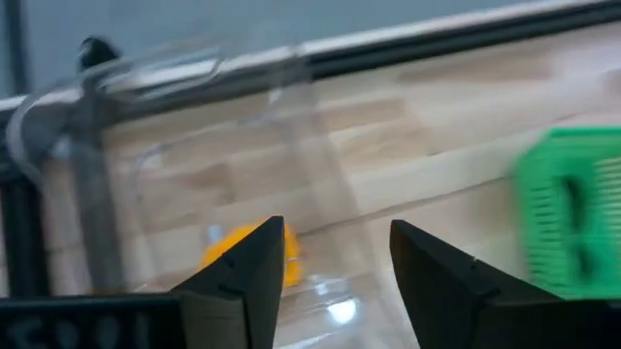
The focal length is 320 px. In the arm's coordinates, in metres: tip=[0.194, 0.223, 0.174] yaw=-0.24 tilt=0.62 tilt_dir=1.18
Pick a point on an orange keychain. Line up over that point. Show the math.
Orange keychain: pixel (292, 265)
Spot straight below the gripper: (305, 251)
Gap right in the image: about -0.010 m
Gap up in the image: about -0.012 m
Image right, in the arm's axes = (cos(yaw), sin(yaw)) = (cos(-0.24), sin(-0.24)) = (0.971, -0.238)
Image up, in the arm's axes = (-sin(yaw), cos(yaw)) = (0.238, 0.971)
Move = gap right * image right + gap up * image up = -0.010 * (0.971, -0.238) + (-0.012) * (0.238, 0.971) = (-0.013, -0.009) m
Goal = tip + move = (0.194, 0.223) + (-0.013, -0.009) = (0.181, 0.214) m
Distance to move = sqrt((-0.013)^2 + (-0.009)^2) = 0.016 m
Lined up before moving (within 0.02 m)? 0.016 < 0.02, so yes
